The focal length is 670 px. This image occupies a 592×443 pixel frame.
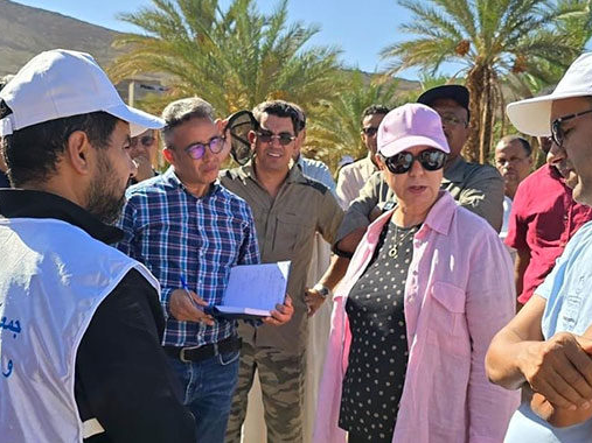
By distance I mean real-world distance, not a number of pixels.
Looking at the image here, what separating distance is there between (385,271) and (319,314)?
6.02 feet

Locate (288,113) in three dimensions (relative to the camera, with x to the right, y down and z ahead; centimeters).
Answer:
(-4, -67, 419)

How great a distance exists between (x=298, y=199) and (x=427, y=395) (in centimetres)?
181

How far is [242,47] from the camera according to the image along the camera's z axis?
16683 millimetres

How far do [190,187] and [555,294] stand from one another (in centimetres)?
205

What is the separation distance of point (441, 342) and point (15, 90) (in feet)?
5.79

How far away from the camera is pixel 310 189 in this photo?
13.7 feet

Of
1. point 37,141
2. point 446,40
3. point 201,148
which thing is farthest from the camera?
point 446,40

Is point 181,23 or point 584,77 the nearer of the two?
point 584,77

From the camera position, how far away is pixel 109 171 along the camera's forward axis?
1.76m

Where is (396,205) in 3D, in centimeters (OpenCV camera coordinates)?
(48, -8, 320)

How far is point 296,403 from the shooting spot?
4.08 m

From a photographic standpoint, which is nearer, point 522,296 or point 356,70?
point 522,296

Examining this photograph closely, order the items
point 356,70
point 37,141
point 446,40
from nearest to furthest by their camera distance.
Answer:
1. point 37,141
2. point 446,40
3. point 356,70

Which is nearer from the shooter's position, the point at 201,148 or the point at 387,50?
the point at 201,148

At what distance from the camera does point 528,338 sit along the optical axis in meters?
1.88

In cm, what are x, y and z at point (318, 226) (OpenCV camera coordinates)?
(14, 3, 419)

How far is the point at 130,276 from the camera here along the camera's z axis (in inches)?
59.9

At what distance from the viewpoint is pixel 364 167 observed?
5.71 metres

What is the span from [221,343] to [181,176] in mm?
855

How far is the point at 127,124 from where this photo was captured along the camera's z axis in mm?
1811

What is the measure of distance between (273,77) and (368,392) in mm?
14810

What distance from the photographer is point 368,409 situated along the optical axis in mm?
2776
